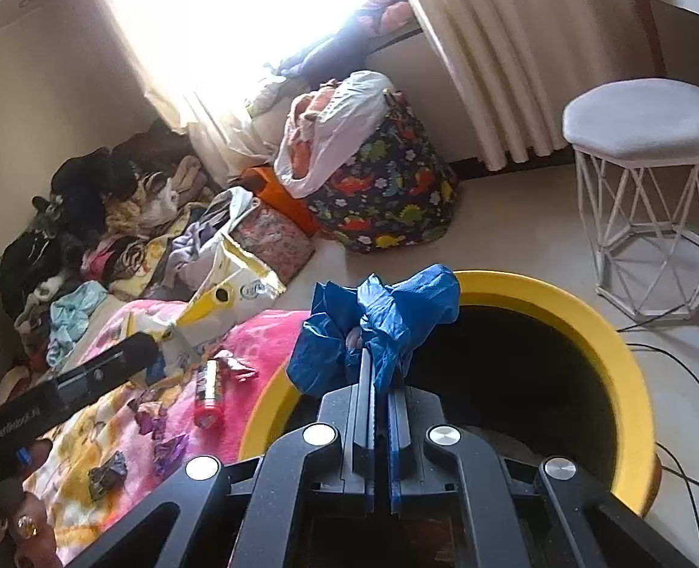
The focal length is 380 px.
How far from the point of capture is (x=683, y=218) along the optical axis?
425 millimetres

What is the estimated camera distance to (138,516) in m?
0.054

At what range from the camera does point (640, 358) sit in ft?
1.958

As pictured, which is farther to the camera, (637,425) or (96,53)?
(96,53)

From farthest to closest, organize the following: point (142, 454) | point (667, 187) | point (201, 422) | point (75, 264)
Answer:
point (75, 264) > point (667, 187) > point (142, 454) > point (201, 422)

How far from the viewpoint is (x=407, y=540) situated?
31.7 cm

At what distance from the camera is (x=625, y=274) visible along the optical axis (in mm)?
744

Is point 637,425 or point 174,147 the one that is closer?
point 637,425

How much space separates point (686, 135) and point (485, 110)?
2.532 ft

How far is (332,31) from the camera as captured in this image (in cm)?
121.3

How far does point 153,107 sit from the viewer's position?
1808mm

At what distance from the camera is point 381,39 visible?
1177 millimetres

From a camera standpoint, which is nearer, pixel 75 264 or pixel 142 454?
pixel 142 454

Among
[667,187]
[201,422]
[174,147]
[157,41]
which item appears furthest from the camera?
[174,147]

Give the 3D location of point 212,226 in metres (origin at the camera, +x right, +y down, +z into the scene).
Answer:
(-0.597, -0.244, 1.529)

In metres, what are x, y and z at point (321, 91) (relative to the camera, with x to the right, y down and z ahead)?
(-0.104, -0.650, 1.144)

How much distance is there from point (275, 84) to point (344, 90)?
0.679 m

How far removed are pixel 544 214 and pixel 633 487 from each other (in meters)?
1.112

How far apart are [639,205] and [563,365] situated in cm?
92.9

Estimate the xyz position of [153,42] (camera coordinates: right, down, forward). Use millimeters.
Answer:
(-1029, -1197, 1400)

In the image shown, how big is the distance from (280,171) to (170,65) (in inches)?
37.56

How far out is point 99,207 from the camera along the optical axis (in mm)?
1553

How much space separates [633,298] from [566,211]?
42.4 cm
